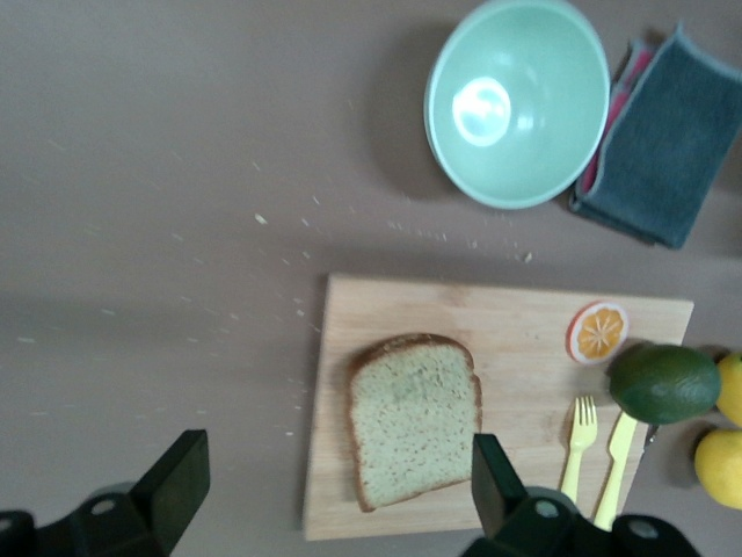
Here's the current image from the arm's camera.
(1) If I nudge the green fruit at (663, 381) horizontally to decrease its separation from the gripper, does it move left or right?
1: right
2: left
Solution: 2
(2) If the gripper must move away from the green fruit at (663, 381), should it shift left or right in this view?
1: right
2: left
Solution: 2
